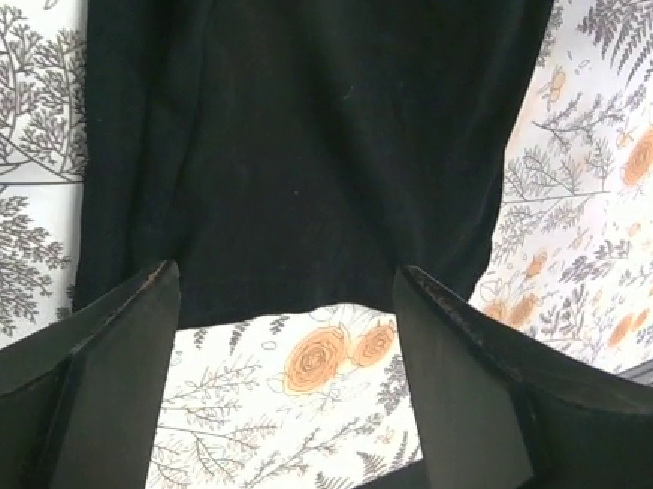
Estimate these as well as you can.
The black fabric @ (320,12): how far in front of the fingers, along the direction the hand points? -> It's 8.9cm.
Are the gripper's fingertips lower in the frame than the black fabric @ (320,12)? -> Yes.
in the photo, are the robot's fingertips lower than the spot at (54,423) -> No.
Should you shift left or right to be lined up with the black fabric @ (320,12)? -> It's right for the black fabric @ (320,12).
